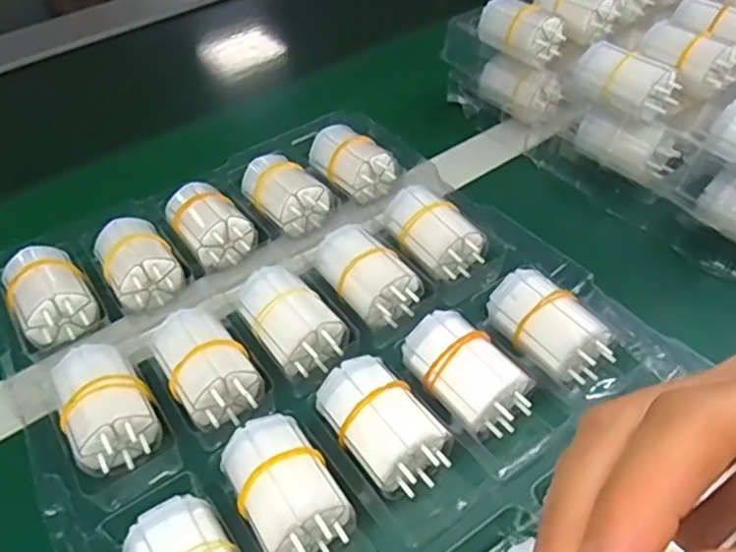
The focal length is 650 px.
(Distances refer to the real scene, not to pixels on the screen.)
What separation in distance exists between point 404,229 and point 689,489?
27.7 centimetres

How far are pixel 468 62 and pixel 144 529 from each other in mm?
389

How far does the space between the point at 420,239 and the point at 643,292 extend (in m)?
0.147

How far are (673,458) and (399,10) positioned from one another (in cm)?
74.5

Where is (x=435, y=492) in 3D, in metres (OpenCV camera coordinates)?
(0.031, 0.099, 0.298)

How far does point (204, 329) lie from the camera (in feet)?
1.133

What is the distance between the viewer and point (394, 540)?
0.284 m

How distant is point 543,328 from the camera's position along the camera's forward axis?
324 mm

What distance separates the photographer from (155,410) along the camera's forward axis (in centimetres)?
31.6

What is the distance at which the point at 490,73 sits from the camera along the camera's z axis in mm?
489

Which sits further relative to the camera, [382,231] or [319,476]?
[382,231]

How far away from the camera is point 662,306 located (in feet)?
1.297

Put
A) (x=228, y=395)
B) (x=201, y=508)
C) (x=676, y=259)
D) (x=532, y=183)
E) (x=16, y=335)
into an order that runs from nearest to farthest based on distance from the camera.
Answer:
(x=201, y=508), (x=228, y=395), (x=16, y=335), (x=676, y=259), (x=532, y=183)

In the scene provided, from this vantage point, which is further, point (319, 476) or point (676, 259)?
point (676, 259)

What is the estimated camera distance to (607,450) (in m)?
0.143

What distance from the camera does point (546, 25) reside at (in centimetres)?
45.3

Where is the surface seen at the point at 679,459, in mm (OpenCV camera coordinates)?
(60, 35, 126)

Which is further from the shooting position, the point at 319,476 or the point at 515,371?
the point at 515,371

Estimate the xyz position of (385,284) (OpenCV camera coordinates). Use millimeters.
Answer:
(10, 5, 351)

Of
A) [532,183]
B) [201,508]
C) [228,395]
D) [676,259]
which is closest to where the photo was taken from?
[201,508]

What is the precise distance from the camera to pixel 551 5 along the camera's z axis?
485 mm

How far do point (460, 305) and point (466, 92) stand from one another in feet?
0.656
